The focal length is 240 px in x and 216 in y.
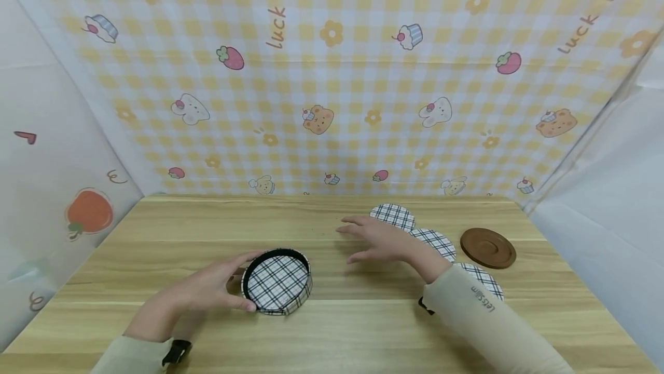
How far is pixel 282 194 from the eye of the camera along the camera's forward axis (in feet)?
2.15

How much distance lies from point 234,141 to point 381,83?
34.3cm

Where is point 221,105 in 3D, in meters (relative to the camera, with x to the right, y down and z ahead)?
(-0.228, -0.181, 0.484)

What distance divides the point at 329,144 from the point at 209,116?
25.6 centimetres

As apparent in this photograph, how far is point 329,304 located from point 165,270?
325 millimetres

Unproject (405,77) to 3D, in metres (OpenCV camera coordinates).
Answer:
(0.134, -0.231, 0.462)

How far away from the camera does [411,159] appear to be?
1.939ft

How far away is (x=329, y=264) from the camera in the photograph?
1.607ft

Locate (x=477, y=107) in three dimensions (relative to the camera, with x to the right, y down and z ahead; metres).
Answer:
(0.298, -0.184, 0.506)

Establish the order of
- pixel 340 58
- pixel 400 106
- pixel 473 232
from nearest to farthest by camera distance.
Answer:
pixel 340 58
pixel 400 106
pixel 473 232

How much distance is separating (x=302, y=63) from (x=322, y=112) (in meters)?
0.10

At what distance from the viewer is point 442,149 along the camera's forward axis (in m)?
0.58

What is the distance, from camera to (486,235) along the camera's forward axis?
1.810ft

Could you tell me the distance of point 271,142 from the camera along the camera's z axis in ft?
1.80

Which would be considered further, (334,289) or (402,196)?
(402,196)

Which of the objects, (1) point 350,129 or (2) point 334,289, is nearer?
(2) point 334,289

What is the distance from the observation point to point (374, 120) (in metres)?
0.52

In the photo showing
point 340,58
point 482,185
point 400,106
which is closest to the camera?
point 340,58

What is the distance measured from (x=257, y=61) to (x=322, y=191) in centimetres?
35.6

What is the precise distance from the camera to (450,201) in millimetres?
645

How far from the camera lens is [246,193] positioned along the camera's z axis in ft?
2.12

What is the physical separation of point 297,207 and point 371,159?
22.8 cm

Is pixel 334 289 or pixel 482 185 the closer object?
pixel 334 289
